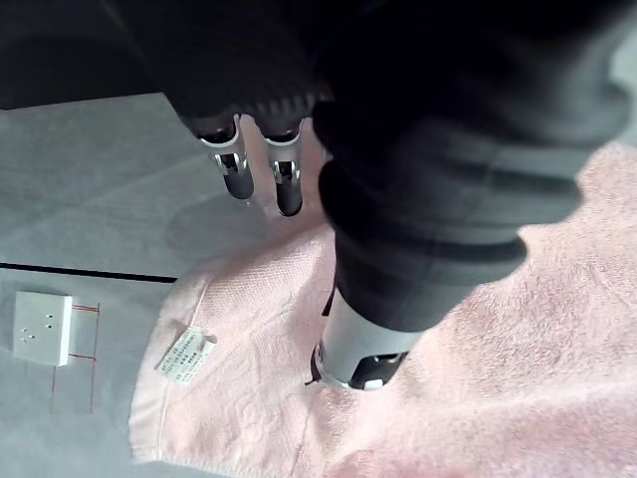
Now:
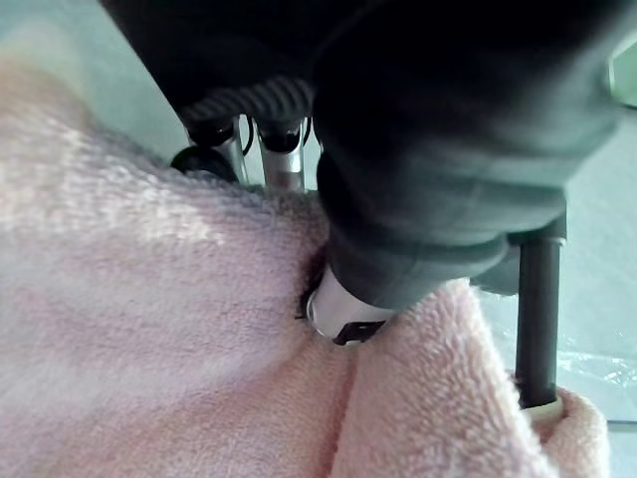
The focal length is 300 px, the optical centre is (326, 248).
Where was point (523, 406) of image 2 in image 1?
out of view
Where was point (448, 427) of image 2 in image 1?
out of view
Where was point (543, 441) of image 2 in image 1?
out of view
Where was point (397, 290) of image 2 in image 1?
on the gripper
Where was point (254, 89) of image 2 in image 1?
on the gripper
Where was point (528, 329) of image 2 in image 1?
out of view
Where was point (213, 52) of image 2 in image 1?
on the gripper
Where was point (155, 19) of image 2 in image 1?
on the gripper
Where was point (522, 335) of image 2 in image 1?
out of view
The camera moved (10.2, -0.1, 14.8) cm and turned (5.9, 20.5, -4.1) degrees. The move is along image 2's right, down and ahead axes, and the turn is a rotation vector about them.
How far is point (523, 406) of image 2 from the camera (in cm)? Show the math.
In image 1: out of view, so can't triangulate
Depth by eye ≈ 14.4 cm
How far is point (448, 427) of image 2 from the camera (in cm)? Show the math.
In image 1: out of view, so can't triangulate
Depth by eye ≈ 8.5 cm
